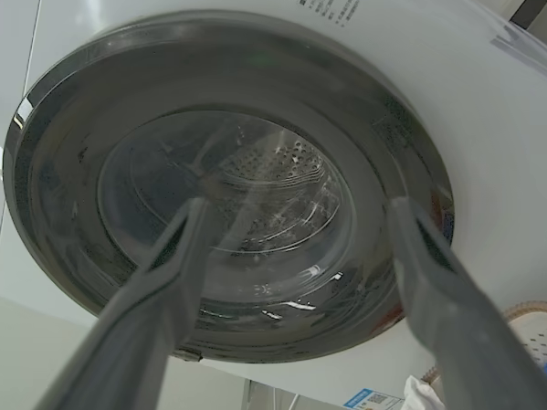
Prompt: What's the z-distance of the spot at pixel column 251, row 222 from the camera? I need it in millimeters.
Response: About 582 mm

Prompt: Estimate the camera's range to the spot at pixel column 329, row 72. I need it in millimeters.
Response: About 368 mm

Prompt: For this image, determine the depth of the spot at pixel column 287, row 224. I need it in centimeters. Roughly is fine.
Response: About 58 cm

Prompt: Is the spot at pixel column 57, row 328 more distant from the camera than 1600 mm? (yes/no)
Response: No

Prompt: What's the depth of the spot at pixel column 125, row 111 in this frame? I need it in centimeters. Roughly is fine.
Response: About 43 cm

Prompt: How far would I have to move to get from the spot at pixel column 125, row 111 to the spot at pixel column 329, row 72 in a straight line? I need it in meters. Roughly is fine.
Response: About 0.20 m

